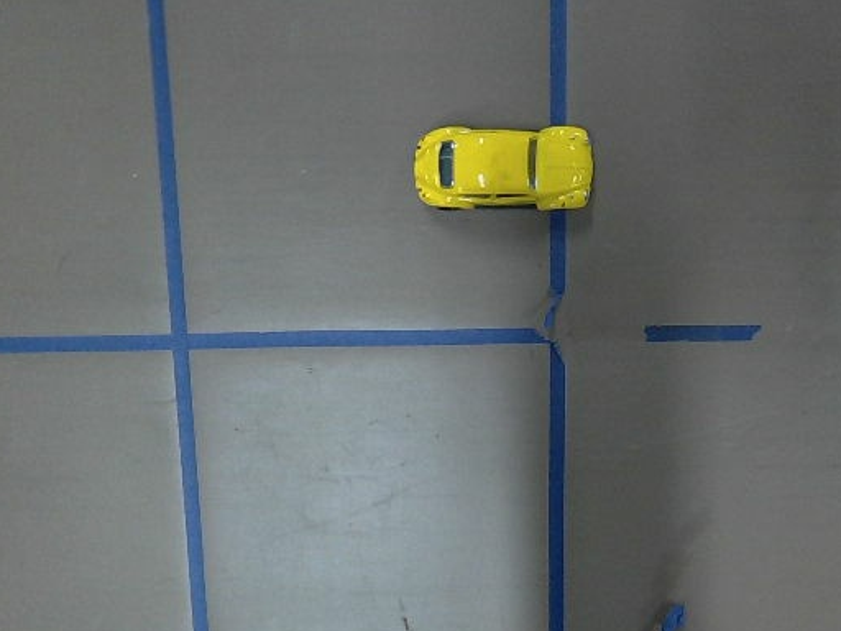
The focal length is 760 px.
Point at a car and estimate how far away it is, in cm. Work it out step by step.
Location: (467, 168)
Edges: (414, 167), (592, 167)
Size in the image = 592 - 414 = 178 px
Real size: about 10.5 cm
Distance = focal length * real size / size in the image = 760 * 10.5 / 178 = 44.8 cm
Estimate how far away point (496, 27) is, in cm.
46.0
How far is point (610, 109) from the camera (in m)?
0.468
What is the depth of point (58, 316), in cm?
48.4
